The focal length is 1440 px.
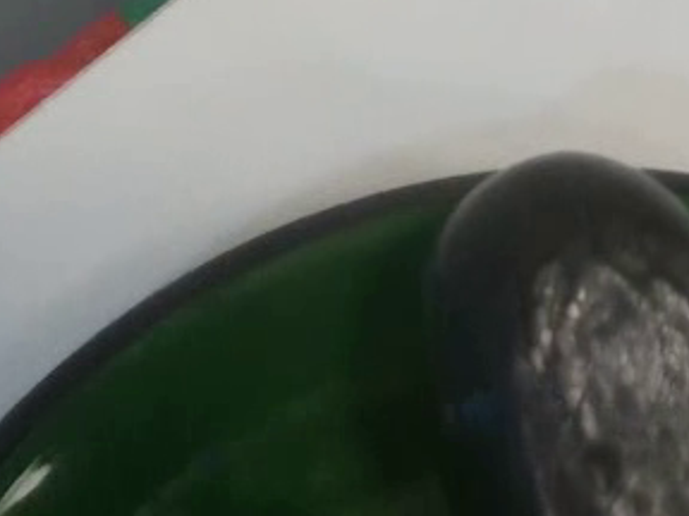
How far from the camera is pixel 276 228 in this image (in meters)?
0.26

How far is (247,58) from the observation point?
0.27 m

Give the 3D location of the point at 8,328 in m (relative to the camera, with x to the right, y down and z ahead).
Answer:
(-0.058, 0.012, 0.254)

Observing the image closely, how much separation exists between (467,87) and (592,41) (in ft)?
0.08

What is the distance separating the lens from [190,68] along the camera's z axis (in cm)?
26.8

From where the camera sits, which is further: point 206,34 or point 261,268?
point 206,34

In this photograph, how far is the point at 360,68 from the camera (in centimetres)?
26.6

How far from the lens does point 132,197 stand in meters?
0.26

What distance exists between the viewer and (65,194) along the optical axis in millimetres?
261

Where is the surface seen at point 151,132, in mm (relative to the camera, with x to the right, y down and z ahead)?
(-35, -23, 264)

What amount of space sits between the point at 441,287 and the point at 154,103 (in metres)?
0.08

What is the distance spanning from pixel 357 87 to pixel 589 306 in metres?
0.08

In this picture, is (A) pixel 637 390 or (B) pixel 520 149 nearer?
(A) pixel 637 390

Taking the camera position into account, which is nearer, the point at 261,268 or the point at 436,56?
the point at 261,268

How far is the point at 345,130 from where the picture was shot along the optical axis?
0.26 metres

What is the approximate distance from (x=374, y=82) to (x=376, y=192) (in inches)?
0.83

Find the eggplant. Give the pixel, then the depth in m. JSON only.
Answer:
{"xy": [639, 471], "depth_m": 0.193}

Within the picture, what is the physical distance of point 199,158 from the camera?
0.26m
